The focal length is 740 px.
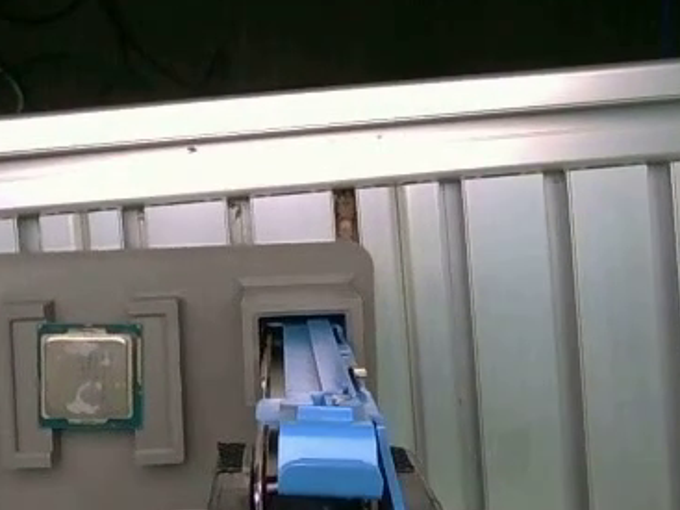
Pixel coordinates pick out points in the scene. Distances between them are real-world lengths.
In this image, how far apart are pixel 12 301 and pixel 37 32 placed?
93.2 cm

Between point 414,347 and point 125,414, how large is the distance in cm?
11.0

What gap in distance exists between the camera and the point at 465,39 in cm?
111.4

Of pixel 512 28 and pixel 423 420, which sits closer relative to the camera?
pixel 423 420

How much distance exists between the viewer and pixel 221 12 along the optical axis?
107.4 cm

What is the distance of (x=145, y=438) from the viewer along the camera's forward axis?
0.870ft

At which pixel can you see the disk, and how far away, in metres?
(332, 470), 0.125 metres

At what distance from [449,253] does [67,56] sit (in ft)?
3.11

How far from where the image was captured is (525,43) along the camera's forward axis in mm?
1123

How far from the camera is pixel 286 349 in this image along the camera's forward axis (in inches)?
8.47

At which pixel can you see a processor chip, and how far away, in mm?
(89, 375), 258 mm

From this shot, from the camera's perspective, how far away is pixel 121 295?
265 mm

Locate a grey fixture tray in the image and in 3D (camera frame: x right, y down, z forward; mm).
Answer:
(184, 286), at (-58, 12, 269)

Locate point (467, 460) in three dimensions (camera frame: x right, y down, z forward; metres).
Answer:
(0.048, 0.079, 0.294)

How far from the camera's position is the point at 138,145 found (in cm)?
27.0

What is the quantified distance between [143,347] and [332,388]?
0.11 meters

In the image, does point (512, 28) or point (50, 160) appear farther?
point (512, 28)

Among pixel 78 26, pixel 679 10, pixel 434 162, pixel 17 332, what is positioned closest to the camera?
pixel 17 332

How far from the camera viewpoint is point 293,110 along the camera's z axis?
0.897ft

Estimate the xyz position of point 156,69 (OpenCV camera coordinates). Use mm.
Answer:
(-278, -280, 1074)
